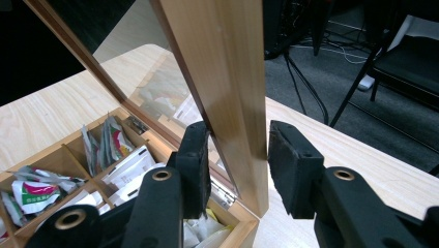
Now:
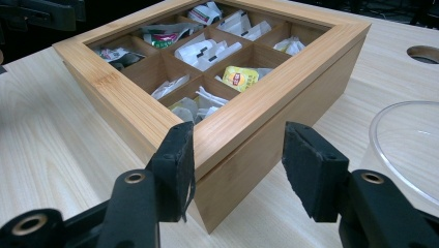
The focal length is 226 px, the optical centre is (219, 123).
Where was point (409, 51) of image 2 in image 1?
hidden
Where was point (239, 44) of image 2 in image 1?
hidden
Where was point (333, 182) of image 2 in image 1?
on the gripper
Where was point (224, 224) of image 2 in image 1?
out of view
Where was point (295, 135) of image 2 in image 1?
on the gripper
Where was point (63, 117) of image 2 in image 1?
out of view
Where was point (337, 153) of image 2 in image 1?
on the gripper
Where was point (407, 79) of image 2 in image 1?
hidden
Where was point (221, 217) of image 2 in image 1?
out of view
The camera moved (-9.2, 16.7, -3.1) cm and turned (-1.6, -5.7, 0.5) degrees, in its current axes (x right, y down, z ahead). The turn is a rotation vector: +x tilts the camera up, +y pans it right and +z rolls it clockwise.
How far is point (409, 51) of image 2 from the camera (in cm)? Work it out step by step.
Same point in image 1: hidden, so can't triangulate
Depth ≈ 33.4 cm
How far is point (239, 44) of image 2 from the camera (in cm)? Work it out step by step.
Same point in image 1: hidden, so can't triangulate
Depth ≈ 23.4 cm
